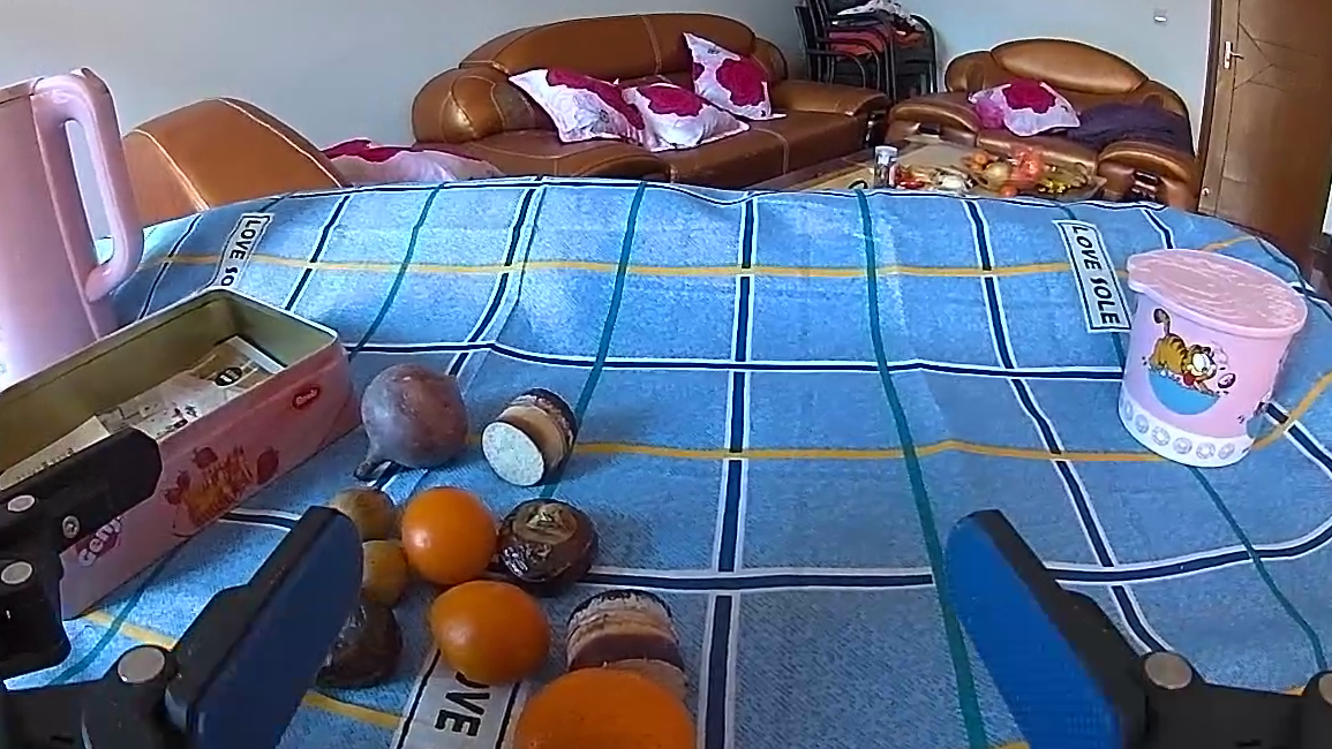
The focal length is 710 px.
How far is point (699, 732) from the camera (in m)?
0.182
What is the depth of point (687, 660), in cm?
20.9
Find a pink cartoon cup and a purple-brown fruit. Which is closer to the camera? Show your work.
Pink cartoon cup: at (1216, 324), depth ~ 24.0 cm
Purple-brown fruit: at (414, 418), depth ~ 28.5 cm
Depths: 24.0 < 28.5
Answer: pink cartoon cup
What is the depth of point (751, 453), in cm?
31.0
